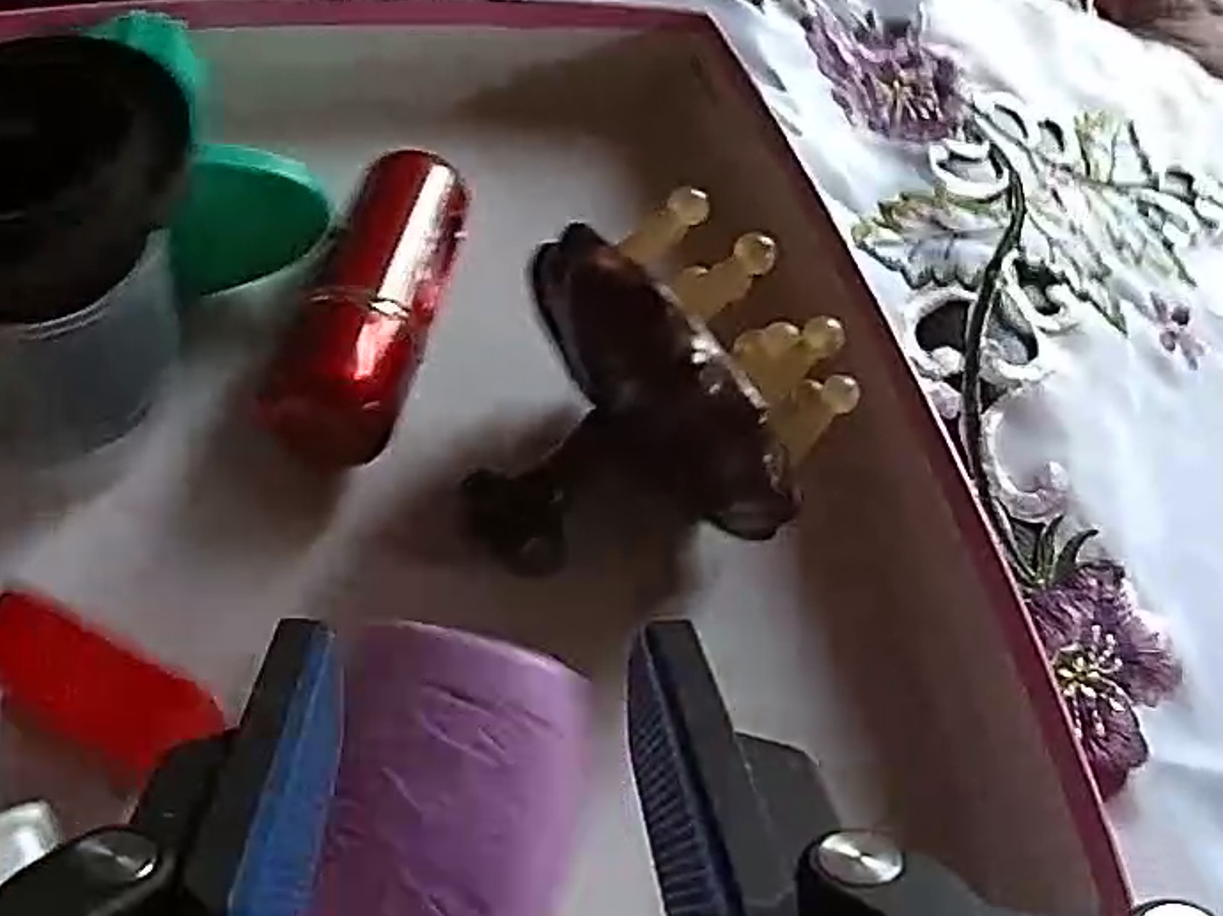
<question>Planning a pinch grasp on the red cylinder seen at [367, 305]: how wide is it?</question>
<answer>Just about 2.5 centimeters.</answer>
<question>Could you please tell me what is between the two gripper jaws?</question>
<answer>A purple object with a creased surface is between the two gripper jaws.</answer>
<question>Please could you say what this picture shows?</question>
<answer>The picture shows a gripper reaching into a pink-rimmed box of colourful small objects on a white floral cloth.</answer>
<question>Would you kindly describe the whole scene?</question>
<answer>A gripper with black and blue jaws reaches into a pale box with a pink rim, which holds several small objects. Among them are a shiny red cylinder, a dark brown item with yellowish knobbed prongs, a purple object, a red block and a translucent container near a green lid-like disc. The box rests on a white cloth decorated with purple flowers and green leaves.</answer>
